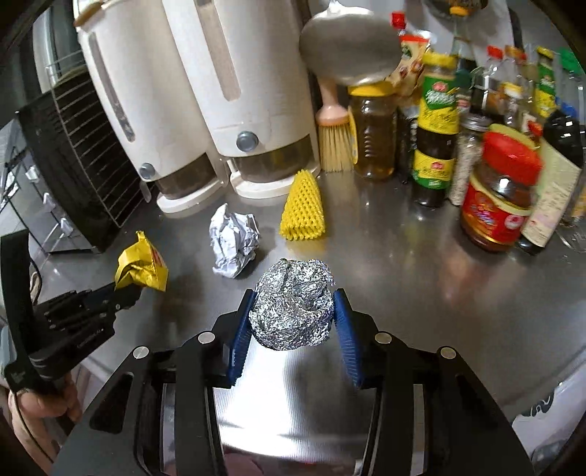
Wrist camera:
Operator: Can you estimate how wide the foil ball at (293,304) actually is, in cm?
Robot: ~3.9cm
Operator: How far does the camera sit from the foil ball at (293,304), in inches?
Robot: ~4.2in
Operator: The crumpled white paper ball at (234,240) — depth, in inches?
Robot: ~8.2in
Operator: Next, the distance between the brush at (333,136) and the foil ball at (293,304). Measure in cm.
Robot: ~26.7cm
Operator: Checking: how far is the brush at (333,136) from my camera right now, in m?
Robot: ~0.294m
